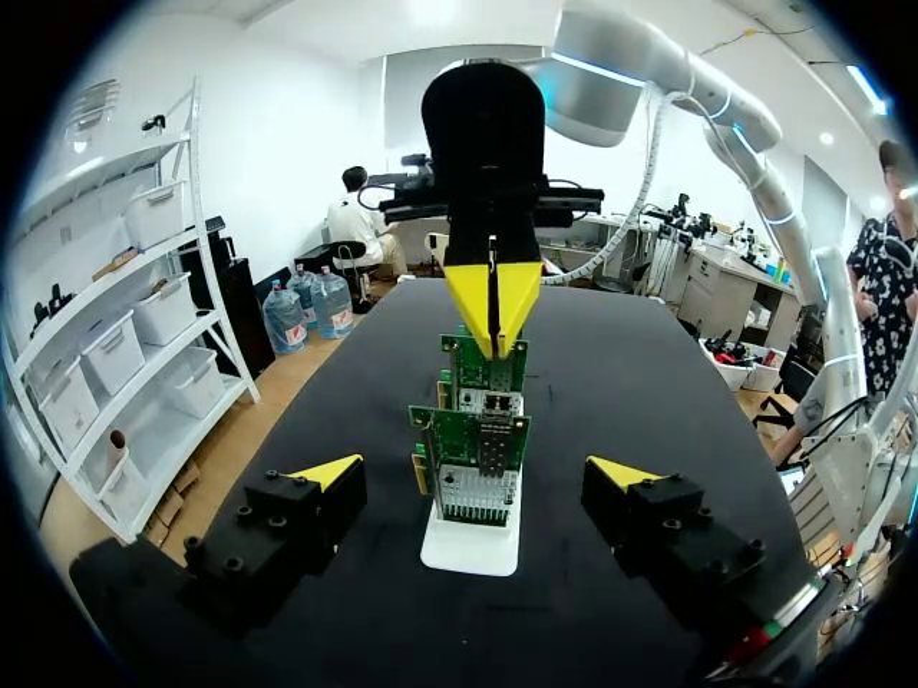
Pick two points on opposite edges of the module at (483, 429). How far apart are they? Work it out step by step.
True size ~ 6.5 cm
Edges: (409, 416), (526, 437)
Size in the image = sqrt((526 - 409)**2 + (437 - 416)**2) = 119 px
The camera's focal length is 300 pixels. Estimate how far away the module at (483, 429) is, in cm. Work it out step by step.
Distance = focal length * true size / size in the image = 300 * 6.5 / 119 = 16.4 cm
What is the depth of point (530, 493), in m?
0.267
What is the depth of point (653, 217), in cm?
212.2
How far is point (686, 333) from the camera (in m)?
0.544
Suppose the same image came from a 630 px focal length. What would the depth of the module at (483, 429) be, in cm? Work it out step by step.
Distance = focal length * true size / size in the image = 630 * 6.5 / 119 = 34.4 cm
